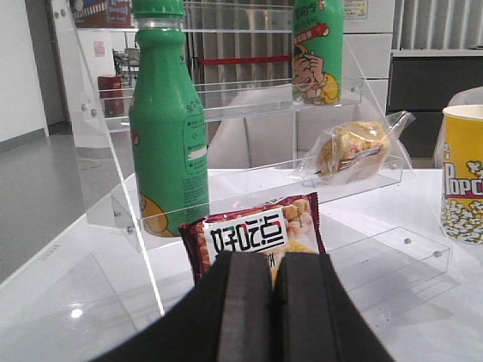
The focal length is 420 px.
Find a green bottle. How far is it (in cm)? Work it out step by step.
Pixel: (167, 129)
Opposite edges: (130, 120), (203, 113)
Apparent span = sqrt((203 - 130)^2 + (120 - 113)^2) = 73 px
True span ≈ 6.2 cm
Distance = focal length * true span / apparent span = 420 * 6.2 / 73 = 35.7 cm
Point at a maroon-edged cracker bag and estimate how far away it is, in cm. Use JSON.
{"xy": [253, 236], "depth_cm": 37.3}
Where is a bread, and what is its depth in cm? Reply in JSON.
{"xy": [352, 150], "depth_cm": 47.0}
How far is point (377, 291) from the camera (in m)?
0.481
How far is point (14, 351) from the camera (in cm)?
39.3
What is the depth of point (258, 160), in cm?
109.5
